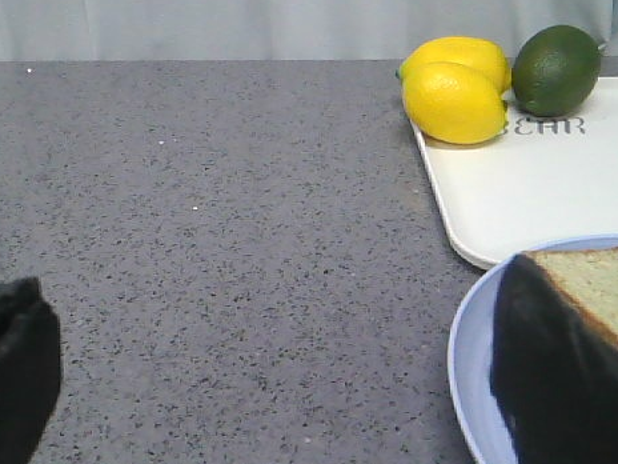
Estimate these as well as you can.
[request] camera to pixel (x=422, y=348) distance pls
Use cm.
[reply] 34 centimeters
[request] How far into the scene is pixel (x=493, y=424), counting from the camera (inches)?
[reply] 12 inches
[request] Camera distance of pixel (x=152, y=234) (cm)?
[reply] 42 centimeters
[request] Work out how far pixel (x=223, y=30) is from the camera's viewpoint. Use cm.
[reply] 66 centimeters
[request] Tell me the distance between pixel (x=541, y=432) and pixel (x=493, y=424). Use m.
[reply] 0.21 meters
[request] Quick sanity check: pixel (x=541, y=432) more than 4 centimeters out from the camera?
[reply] yes
